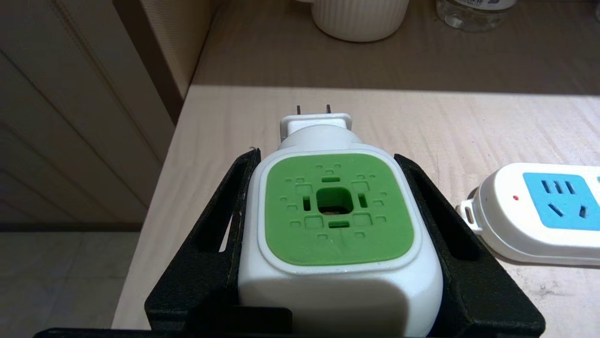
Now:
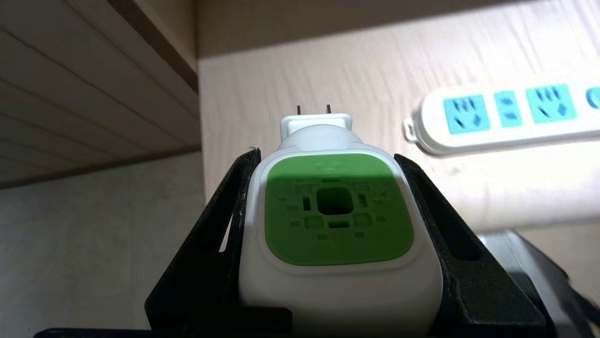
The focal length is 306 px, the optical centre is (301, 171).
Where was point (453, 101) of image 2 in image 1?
[540, 179]
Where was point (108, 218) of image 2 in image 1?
[31, 292]
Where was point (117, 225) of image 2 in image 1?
[38, 302]
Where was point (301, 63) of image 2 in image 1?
[319, 110]
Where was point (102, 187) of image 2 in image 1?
[43, 251]
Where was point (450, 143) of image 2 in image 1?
[545, 238]
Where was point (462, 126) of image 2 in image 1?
[561, 216]
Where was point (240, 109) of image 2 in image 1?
[225, 147]
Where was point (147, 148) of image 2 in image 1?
[114, 215]
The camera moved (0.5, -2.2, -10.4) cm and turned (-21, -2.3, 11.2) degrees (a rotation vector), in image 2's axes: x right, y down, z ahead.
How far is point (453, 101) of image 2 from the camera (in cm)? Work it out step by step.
In image 1: (540, 179)
Lens distortion: small
Corrected for the turn = (540, 179) rotated by (21, 2.3, -11.2) degrees = (569, 5)
Shift in x = 569 − 453 = 116 px
Pixels from centre = 569 − 301 = 268 px
Depth = (focal length × move right − pixels from centre × move ahead) ÷ shift = (306 × 0.5 − 268 × (-10.4)) ÷ 116 = (153 − (-2787.2)) ÷ 116 = 2940.2 ÷ 116 = 25.3 cm
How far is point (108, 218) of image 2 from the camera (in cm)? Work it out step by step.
In image 1: (31, 292)
Lens distortion: small
Corrected for the turn = (31, 292) rotated by (21, 2.3, -11.2) degrees = (90, 215)
Shift in x = 90 − 108 = -18 px
Pixels from centre = 90 − 301 = -211 px
Depth = (focal length × move right − pixels from centre × move ahead) ÷ shift = (306 × 0.5 − (-211) × (-10.4)) ÷ (-18) = (153 − 2194.4) ÷ (-18) = -2041.4 ÷ (-18) = 113.4 cm
